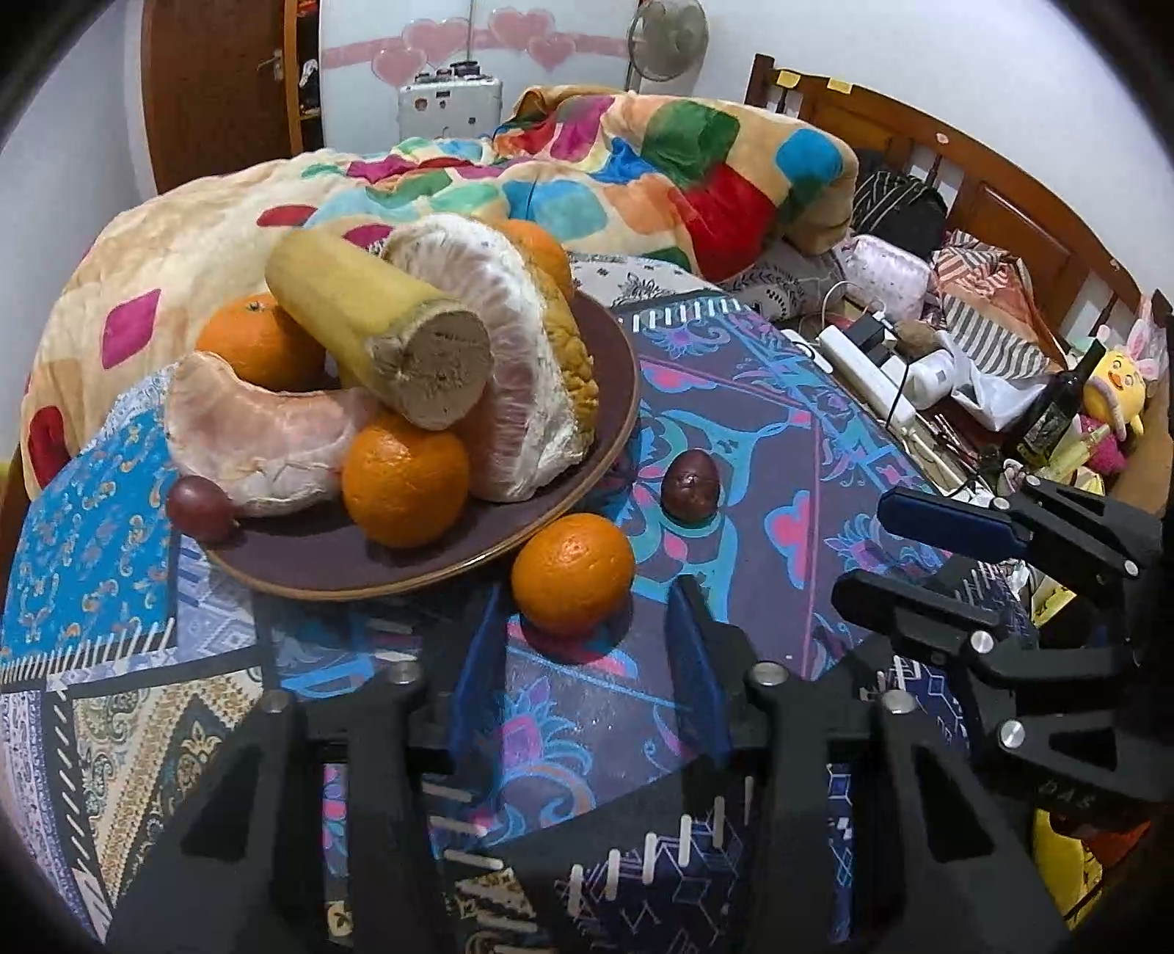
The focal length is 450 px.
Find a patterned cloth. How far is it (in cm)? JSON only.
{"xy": [771, 514], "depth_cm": 15.7}
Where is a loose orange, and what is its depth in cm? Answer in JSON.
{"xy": [573, 573], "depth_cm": 10.6}
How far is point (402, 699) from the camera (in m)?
0.068
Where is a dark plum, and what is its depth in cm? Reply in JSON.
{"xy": [690, 489], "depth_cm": 14.9}
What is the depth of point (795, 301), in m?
0.592
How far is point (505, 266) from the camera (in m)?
0.124
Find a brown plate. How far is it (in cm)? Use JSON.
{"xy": [616, 410], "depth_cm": 15.2}
